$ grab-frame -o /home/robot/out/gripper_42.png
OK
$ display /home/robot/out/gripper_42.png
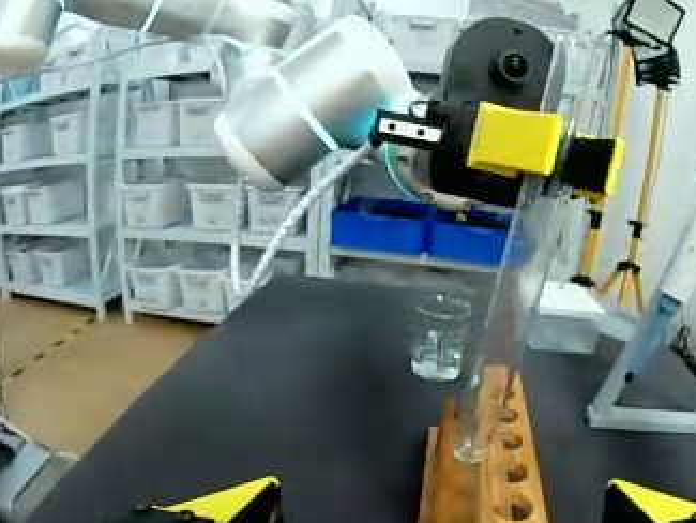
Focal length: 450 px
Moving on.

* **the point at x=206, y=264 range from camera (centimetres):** 235
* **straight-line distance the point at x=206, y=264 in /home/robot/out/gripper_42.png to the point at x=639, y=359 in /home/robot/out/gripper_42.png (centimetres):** 226
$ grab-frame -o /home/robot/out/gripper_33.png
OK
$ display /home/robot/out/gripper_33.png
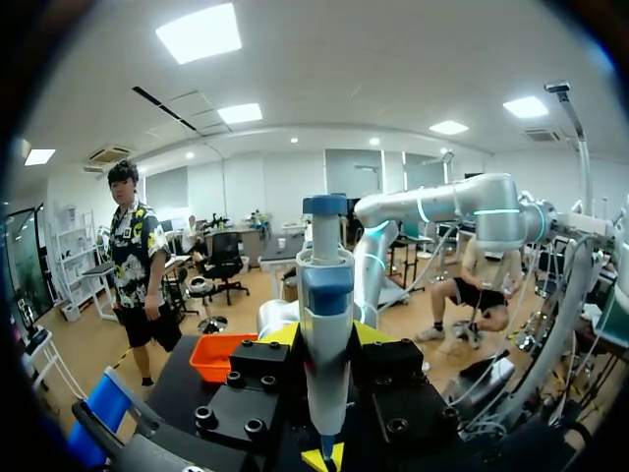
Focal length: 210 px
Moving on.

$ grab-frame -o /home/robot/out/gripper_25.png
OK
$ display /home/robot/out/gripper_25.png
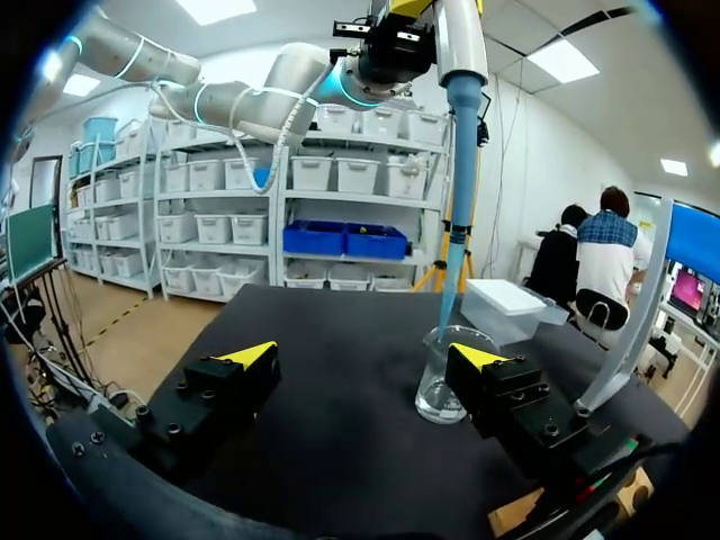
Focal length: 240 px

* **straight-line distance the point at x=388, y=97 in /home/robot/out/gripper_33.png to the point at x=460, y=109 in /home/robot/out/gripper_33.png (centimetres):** 121
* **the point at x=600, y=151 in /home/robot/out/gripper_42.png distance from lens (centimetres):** 14
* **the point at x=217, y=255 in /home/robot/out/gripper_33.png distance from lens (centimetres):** 295
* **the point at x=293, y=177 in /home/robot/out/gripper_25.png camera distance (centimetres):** 151
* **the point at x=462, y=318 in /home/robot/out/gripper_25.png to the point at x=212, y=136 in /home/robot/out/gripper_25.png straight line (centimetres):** 195
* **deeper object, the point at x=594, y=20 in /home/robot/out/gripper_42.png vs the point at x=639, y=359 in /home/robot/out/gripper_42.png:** point at x=594, y=20 in /home/robot/out/gripper_42.png
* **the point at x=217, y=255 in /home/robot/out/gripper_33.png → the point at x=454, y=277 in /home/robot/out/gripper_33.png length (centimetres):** 312
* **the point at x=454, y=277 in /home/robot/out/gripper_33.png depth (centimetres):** 155
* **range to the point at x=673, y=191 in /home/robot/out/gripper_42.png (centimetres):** 205
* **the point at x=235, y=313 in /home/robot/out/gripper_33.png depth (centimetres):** 224
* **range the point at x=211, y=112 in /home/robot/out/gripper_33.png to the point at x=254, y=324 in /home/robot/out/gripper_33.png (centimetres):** 283
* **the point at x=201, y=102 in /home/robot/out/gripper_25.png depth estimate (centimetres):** 28
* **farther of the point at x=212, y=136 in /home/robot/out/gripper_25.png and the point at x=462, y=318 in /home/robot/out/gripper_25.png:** point at x=212, y=136 in /home/robot/out/gripper_25.png
